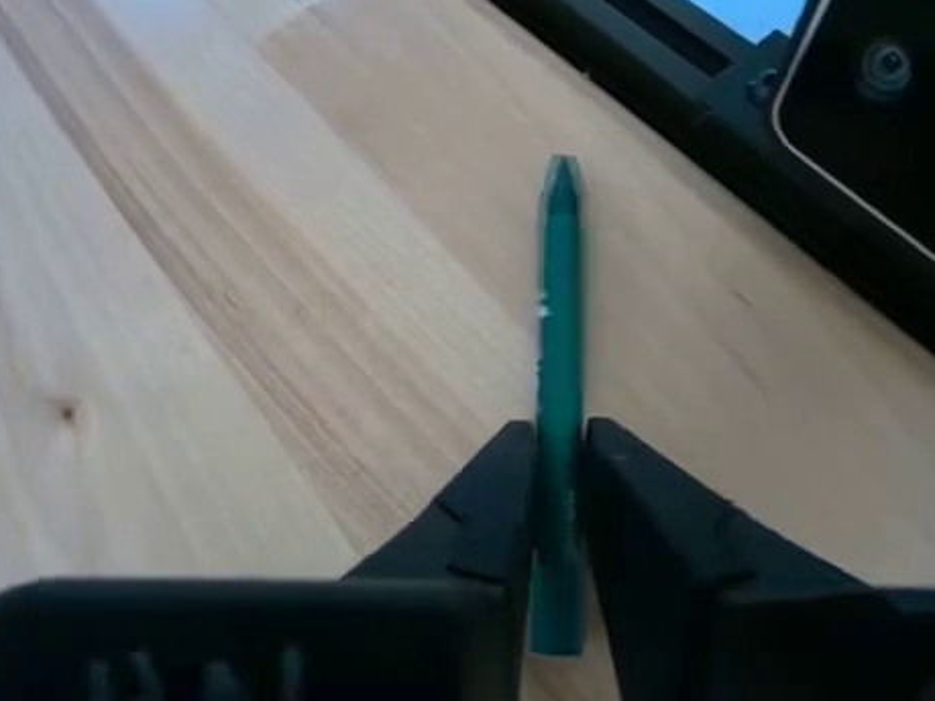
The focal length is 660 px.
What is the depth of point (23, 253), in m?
0.139
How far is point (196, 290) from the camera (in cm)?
13.0
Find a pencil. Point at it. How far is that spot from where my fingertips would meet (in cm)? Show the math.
Where the fingertips would meet: pixel (562, 457), depth ≈ 11.0 cm
Pencil: pixel (561, 373), depth ≈ 11.1 cm
Ahead = object depth − fingertip depth = 11.1 − 11.0 = 0.1 cm
Right of the fingertips ≈ 0.0 cm
Down from the fingertips ≈ -1.4 cm
Straight-line distance = √(ahead² + right² + down²) = √(0.1² + 0.0² + (-1.4)²) = 1.4 cm
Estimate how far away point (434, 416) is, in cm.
11.5
